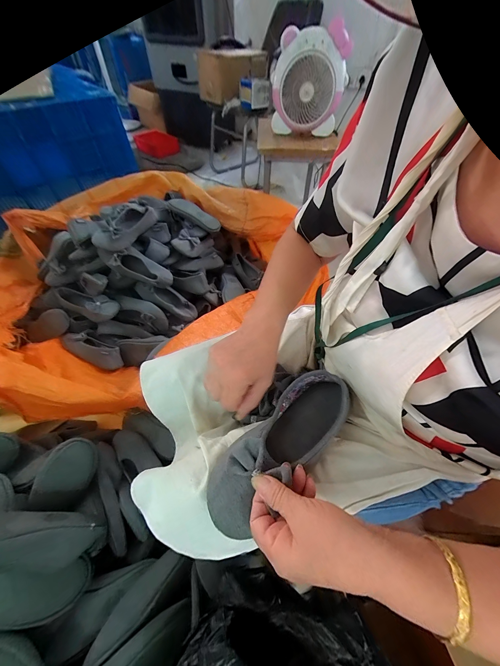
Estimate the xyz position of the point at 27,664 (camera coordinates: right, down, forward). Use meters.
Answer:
(-0.331, 0.493, 0.365)

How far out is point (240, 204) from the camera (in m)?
1.119

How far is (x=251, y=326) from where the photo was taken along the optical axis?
1.065 feet

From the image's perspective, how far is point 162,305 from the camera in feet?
2.913

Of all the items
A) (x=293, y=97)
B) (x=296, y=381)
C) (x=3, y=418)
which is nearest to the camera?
(x=296, y=381)

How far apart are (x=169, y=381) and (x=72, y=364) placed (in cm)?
59.5

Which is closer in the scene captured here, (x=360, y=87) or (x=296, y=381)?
(x=296, y=381)

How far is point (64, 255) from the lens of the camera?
96.4 centimetres

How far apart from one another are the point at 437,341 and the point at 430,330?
0.010 m

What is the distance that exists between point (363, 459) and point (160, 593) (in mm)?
456

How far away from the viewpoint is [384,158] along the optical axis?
0.723 feet

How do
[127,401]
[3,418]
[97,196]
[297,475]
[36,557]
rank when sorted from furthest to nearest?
[97,196]
[3,418]
[127,401]
[36,557]
[297,475]

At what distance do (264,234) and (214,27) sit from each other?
1.338 metres

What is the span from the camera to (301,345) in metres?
0.439

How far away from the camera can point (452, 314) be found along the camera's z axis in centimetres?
17.3

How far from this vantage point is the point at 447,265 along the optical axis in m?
0.181

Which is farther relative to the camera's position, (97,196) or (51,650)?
(97,196)

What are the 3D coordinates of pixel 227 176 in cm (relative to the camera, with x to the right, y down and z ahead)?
(-20.2, -137.8, 215.5)

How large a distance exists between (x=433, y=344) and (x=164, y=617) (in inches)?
23.85

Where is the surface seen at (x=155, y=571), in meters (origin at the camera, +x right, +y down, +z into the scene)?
(-0.178, 0.452, 0.464)

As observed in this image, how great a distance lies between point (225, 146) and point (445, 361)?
250.8 cm

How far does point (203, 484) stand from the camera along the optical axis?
29.8 centimetres
